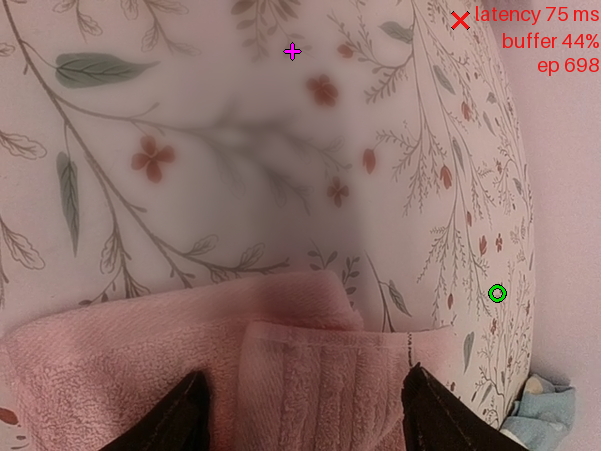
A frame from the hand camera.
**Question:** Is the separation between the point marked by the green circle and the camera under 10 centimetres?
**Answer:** No

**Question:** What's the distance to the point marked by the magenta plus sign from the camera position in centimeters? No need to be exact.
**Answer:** Somewhere near 12 centimetres.

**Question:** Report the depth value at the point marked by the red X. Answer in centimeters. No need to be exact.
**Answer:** It's 24 centimetres away.

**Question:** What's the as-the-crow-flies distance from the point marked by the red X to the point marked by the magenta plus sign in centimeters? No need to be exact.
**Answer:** They're about 23 centimetres apart.

